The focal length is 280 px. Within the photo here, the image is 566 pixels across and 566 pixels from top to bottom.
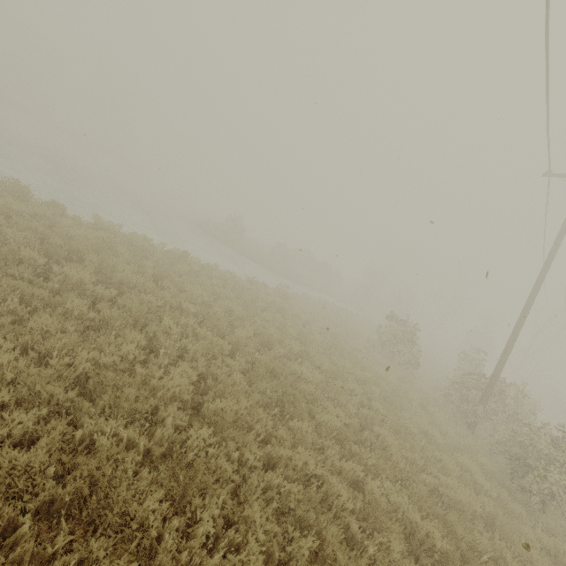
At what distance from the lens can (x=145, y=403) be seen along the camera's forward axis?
14.9 ft

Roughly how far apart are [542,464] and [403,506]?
19.9 ft

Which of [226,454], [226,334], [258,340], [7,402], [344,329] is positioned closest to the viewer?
[7,402]

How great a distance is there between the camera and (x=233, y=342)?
7961 millimetres

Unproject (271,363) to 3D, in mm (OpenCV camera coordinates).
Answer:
(-306, 2243, 7844)

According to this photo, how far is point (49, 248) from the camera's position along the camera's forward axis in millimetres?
7086

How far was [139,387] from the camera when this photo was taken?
16.3 ft

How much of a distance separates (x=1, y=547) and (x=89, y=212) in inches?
601

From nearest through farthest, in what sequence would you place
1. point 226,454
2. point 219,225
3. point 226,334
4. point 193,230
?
point 226,454 → point 226,334 → point 193,230 → point 219,225

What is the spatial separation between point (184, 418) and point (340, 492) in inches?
117

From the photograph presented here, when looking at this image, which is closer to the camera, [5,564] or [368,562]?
[5,564]

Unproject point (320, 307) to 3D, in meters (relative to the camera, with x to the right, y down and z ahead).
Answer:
(2.62, 1.69, 19.70)

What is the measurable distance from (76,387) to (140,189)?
111ft

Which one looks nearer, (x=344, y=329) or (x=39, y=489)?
(x=39, y=489)

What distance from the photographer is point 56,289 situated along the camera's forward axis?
6.42 metres

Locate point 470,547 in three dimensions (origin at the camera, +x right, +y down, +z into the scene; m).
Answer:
(3.81, 5.36, 5.73)

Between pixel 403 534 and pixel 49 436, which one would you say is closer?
pixel 49 436

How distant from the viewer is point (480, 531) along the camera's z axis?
6141mm

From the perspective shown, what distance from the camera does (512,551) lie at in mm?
5832

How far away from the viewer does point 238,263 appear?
22328 mm
